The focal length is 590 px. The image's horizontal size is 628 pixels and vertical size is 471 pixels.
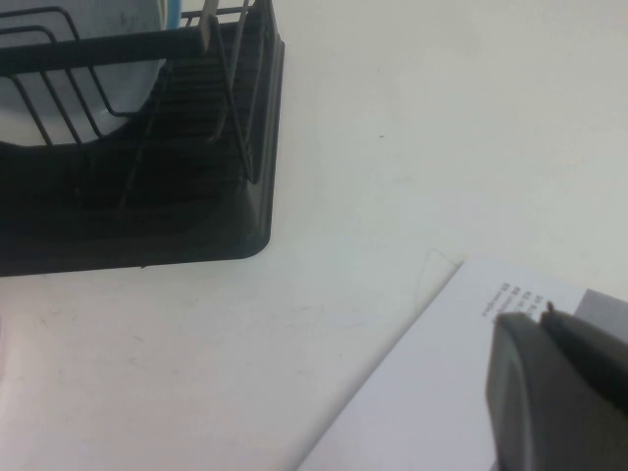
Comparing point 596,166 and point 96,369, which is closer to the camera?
point 96,369

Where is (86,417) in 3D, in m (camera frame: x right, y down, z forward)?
(-0.097, 0.078, 0.264)

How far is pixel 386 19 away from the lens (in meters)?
0.543

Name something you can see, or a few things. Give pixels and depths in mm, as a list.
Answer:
- white printed sheet (431,374): 260 mm

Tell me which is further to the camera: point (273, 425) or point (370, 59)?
point (370, 59)

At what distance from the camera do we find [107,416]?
0.264 meters

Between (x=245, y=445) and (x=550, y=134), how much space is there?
0.289 meters

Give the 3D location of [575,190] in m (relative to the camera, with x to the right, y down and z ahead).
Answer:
(0.160, -0.031, 0.355)

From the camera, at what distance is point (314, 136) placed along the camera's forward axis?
422mm

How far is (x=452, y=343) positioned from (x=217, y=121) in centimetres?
23.3

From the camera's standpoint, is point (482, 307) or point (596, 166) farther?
point (596, 166)

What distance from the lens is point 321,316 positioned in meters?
0.297

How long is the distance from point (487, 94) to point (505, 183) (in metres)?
0.107

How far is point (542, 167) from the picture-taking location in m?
0.375

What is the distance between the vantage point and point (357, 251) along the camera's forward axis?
0.331 metres

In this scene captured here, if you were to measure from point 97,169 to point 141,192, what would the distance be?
4.0cm

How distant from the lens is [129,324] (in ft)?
1.002

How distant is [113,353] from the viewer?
0.962ft
